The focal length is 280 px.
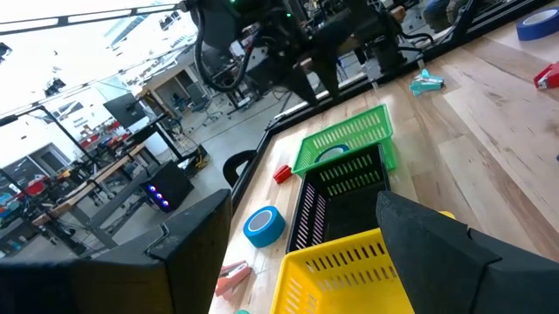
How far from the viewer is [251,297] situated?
33.8cm

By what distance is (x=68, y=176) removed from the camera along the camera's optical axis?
3201 mm

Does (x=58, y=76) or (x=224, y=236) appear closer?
(x=224, y=236)

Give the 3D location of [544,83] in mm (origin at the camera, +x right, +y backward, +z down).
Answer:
(338, -360, -98)

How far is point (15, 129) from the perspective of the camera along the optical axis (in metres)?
3.234

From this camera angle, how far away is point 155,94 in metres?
4.339

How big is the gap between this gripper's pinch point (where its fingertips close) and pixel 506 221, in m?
0.234

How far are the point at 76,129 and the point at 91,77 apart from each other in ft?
2.583

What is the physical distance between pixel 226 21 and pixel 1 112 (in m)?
4.449

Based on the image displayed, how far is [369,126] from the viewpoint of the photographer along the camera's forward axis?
0.463 metres

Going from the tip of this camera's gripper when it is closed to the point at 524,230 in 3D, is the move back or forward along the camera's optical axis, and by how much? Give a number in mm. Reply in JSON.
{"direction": "forward", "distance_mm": 122}

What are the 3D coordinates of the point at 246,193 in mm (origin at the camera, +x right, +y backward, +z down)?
(-73, -594, 71)

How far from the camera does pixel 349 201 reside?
386mm

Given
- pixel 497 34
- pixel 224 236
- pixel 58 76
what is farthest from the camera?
pixel 58 76

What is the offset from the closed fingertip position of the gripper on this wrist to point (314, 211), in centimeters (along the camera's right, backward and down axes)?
(3.1, -25.5, 4.8)

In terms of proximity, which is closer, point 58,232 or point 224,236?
point 224,236

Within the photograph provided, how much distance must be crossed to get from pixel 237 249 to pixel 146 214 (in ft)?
11.593

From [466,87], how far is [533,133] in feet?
0.606

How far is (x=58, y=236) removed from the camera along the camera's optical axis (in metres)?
3.113

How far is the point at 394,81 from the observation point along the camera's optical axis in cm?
66.9

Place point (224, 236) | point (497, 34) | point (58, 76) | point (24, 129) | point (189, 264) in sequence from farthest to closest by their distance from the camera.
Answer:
point (58, 76)
point (24, 129)
point (497, 34)
point (224, 236)
point (189, 264)

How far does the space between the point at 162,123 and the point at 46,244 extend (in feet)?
6.813

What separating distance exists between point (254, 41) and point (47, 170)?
4137mm

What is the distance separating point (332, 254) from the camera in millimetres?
259

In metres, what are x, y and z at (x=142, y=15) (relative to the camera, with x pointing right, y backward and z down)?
(-2.037, -4.105, -2.118)

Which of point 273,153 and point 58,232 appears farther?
point 58,232

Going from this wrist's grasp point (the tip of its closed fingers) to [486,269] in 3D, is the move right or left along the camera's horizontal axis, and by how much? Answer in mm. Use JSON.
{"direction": "right", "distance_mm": 31}
